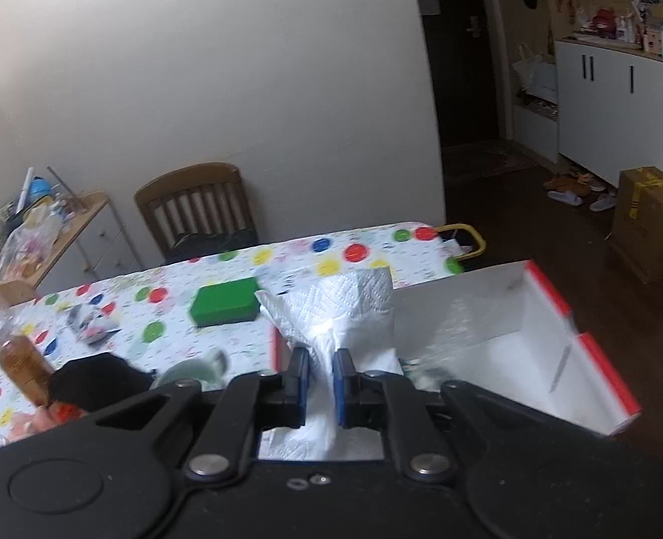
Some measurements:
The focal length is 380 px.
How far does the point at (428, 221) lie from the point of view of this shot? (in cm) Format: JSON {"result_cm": 143.2}
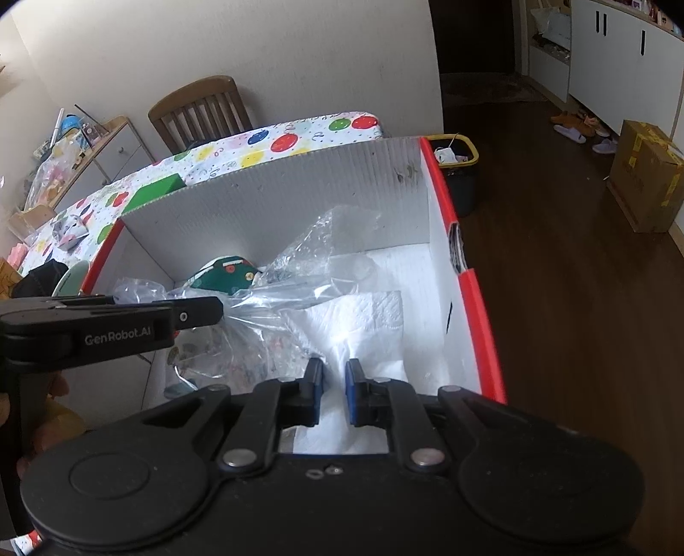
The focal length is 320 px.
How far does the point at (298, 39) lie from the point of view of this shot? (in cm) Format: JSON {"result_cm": 81.9}
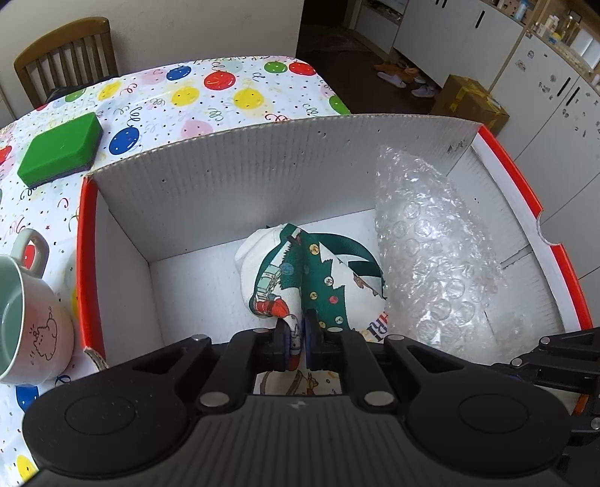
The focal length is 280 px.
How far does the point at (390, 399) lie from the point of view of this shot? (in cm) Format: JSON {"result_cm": 5.6}
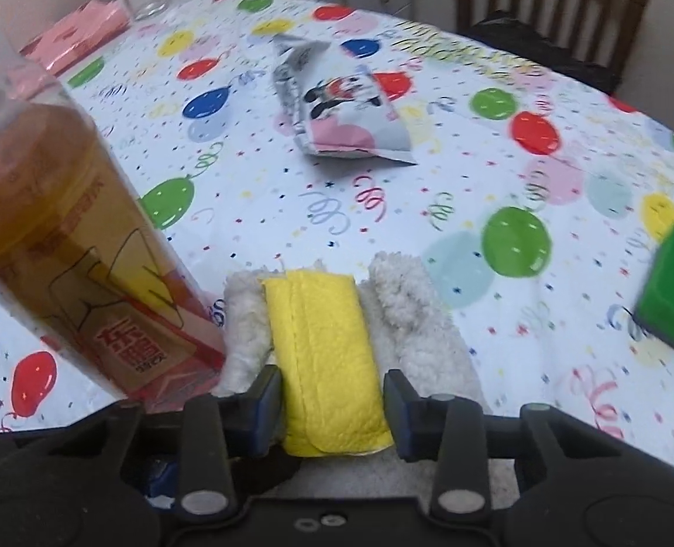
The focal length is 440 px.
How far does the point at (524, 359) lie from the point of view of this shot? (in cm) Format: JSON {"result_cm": 19.4}
